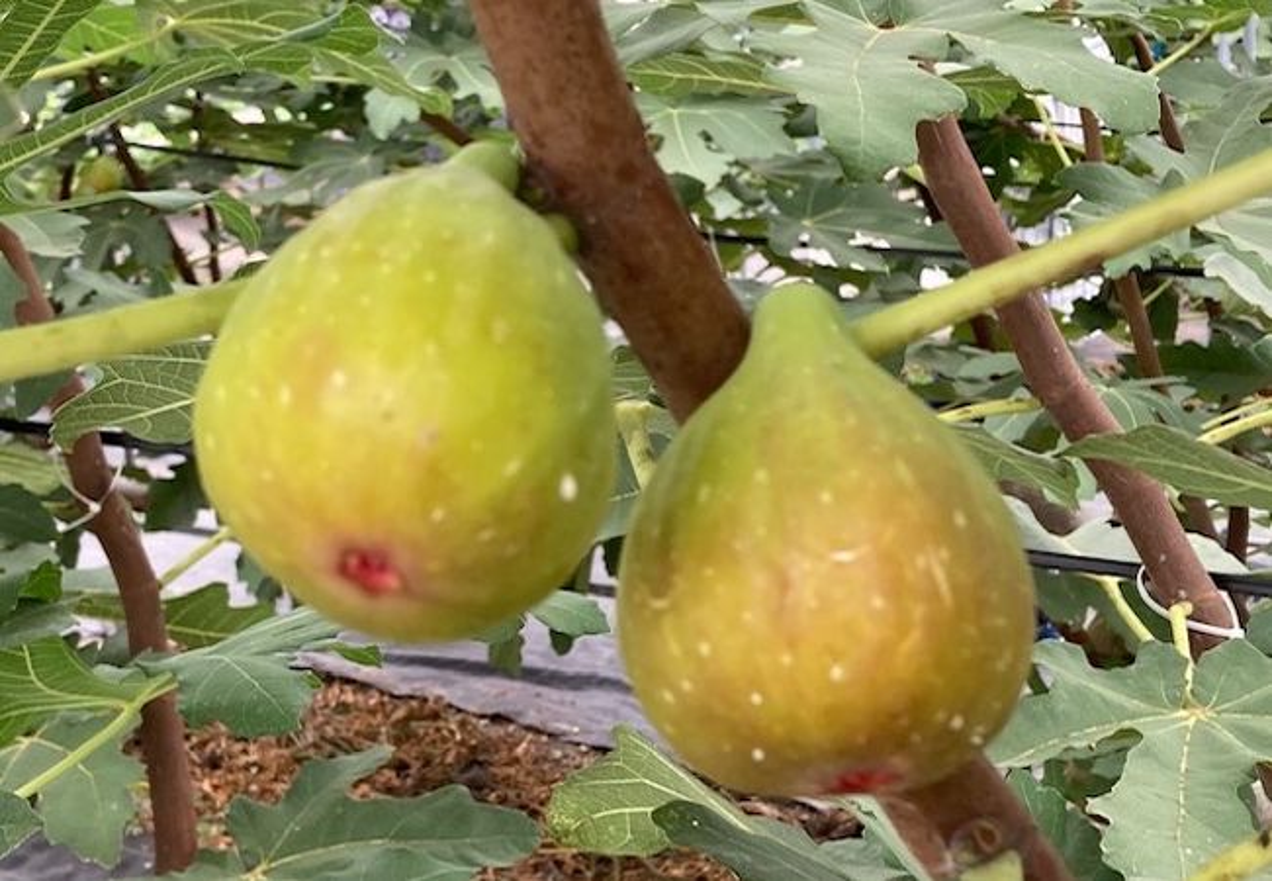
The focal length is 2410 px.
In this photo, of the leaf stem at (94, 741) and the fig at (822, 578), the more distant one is the leaf stem.
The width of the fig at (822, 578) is 2.6 in.
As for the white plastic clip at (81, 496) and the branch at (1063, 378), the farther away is the white plastic clip.
